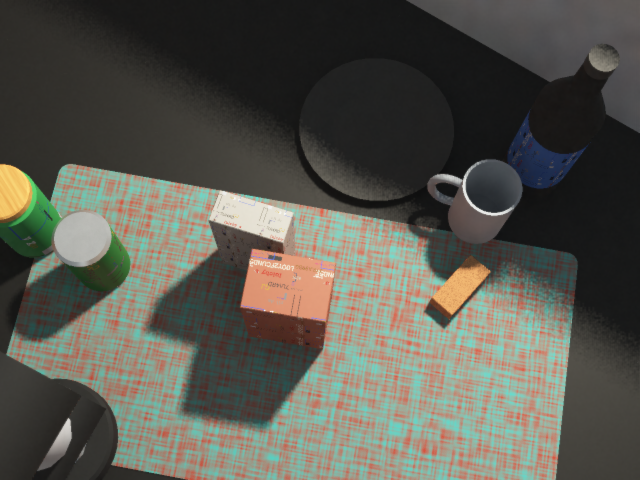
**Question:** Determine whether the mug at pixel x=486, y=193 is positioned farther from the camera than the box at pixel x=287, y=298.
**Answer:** yes

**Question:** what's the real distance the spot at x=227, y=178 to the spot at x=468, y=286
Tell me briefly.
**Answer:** ~13.1 inches

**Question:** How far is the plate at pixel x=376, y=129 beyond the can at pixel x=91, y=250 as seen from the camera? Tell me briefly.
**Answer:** Roughly 7.0 inches farther from the camera.

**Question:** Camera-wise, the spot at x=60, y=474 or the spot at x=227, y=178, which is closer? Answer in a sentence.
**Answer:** I'd say the spot at x=60, y=474.

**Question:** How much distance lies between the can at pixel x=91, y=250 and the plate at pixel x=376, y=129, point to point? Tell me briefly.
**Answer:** About 15.8 inches apart.

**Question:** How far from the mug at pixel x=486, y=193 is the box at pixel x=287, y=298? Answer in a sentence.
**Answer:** My estimate is 13.1 inches.

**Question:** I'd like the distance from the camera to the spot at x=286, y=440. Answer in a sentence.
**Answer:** The depth is 41.6 inches.

